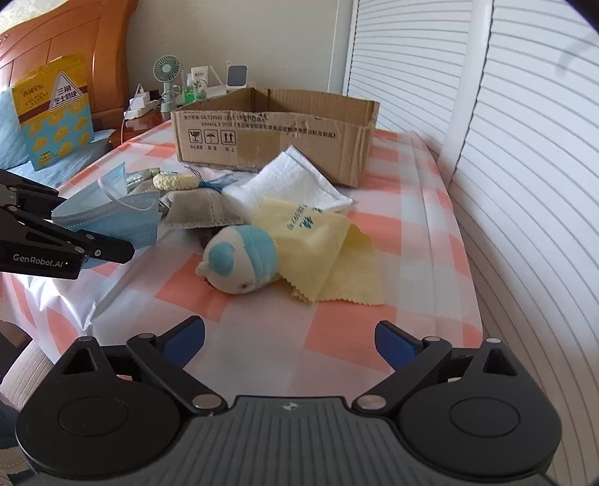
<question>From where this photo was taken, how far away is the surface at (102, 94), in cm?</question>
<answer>70.4 centimeters</answer>
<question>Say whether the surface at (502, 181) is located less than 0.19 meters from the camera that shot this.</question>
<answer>nope</answer>
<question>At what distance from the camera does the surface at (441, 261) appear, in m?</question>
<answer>0.228 meters</answer>
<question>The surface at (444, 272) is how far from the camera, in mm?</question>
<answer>218 millimeters</answer>
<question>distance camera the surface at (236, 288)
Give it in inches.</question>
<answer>6.9 inches</answer>
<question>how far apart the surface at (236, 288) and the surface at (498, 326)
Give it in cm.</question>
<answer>37.0 centimeters</answer>
